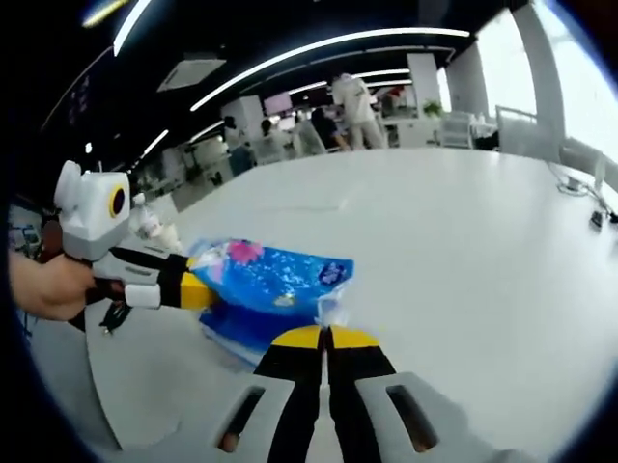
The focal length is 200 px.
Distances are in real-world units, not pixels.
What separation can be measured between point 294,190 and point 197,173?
5.740 meters

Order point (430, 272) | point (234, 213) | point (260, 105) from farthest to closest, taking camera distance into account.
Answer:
point (260, 105)
point (234, 213)
point (430, 272)

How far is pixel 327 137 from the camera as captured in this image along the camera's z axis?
7.302 ft

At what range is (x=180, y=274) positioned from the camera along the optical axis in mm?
141

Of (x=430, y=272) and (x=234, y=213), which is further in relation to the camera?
(x=234, y=213)

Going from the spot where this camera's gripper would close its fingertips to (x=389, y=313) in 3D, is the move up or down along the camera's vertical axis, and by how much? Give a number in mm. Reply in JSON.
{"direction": "down", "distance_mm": 24}

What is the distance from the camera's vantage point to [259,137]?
9.452 feet

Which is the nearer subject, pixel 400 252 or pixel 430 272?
pixel 430 272

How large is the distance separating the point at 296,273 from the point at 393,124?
309.2 centimetres

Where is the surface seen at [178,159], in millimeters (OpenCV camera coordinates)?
(-4113, -2189, 4526)

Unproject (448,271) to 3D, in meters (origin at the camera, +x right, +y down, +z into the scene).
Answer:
(0.155, 0.044, 0.213)

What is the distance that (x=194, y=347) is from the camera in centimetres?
18.7

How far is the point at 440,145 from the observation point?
2.405 metres

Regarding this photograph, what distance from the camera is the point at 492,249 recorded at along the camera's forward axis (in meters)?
0.215

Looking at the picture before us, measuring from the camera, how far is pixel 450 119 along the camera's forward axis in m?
2.122

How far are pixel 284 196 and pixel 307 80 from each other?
18.229 ft

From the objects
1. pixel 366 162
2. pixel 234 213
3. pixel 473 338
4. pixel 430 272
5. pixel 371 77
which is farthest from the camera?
pixel 371 77

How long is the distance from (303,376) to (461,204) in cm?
40.6

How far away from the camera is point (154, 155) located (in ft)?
13.001

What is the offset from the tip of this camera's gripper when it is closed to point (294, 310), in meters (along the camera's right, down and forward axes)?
(-0.030, -0.002, 0.012)

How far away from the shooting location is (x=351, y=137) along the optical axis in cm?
236.6

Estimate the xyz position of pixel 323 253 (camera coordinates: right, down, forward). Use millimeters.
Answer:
(2, 26, 302)

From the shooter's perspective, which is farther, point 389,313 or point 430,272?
point 430,272

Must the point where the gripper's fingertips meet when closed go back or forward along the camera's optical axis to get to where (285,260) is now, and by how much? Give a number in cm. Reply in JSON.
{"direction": "forward", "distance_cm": 5.3}

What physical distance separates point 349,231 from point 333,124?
7.595 feet

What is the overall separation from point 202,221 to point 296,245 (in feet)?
1.339

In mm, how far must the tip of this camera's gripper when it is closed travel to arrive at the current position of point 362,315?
81
